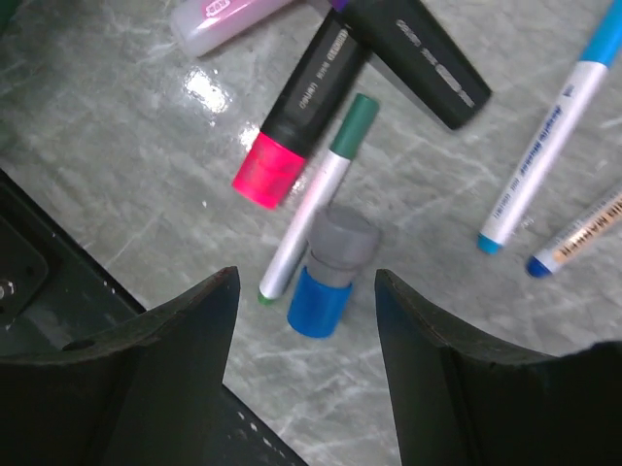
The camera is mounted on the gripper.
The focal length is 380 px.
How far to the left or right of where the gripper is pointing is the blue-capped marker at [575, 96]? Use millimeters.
116 to the right
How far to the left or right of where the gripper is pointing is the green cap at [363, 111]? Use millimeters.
26 to the right
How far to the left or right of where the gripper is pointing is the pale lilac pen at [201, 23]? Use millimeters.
51 to the left
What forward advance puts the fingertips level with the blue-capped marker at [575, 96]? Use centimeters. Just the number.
6.9
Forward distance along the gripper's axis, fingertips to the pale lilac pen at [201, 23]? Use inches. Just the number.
4.2
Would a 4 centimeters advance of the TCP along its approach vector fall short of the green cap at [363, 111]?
Yes
